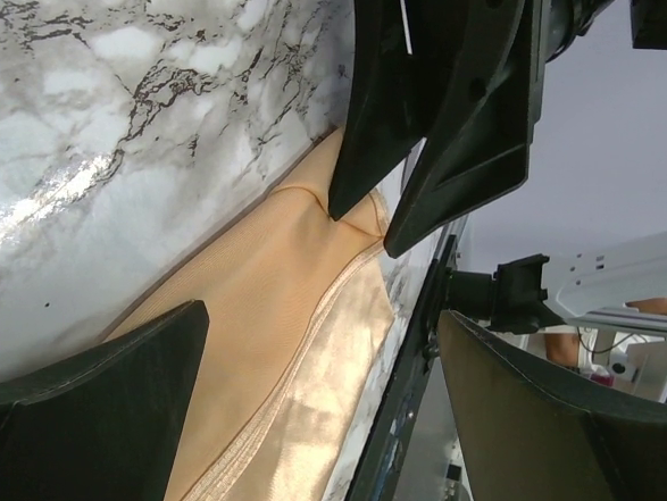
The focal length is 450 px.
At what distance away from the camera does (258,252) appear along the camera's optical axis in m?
0.180

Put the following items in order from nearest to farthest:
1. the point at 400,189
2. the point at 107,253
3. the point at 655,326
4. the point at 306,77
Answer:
the point at 107,253, the point at 306,77, the point at 400,189, the point at 655,326

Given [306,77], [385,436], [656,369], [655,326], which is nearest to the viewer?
[306,77]

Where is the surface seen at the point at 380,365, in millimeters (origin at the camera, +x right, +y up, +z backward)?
(40, -98, -377)

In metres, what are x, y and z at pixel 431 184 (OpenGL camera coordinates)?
(0.044, 0.029, -0.200)

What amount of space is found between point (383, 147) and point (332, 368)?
0.420ft

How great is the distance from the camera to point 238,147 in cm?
17.1

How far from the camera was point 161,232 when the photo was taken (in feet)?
0.455

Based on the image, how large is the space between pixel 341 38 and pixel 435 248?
13.99 inches

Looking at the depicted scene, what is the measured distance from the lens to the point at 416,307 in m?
0.502

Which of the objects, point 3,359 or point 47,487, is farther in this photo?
point 3,359

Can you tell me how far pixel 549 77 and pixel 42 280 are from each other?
2.408 feet

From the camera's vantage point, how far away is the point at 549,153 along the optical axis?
73.3 cm

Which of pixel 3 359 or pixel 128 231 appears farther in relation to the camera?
pixel 128 231

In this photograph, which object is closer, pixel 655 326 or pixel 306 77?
pixel 306 77

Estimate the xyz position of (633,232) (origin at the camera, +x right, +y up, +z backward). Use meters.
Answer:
(0.503, 0.030, -0.742)

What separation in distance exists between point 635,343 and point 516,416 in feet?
3.409

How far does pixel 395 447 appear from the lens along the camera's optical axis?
0.447m

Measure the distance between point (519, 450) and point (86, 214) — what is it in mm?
114

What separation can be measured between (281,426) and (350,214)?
120mm

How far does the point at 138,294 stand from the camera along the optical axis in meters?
0.132

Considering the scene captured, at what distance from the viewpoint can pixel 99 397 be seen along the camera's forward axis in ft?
0.302

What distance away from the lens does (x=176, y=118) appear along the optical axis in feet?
0.462
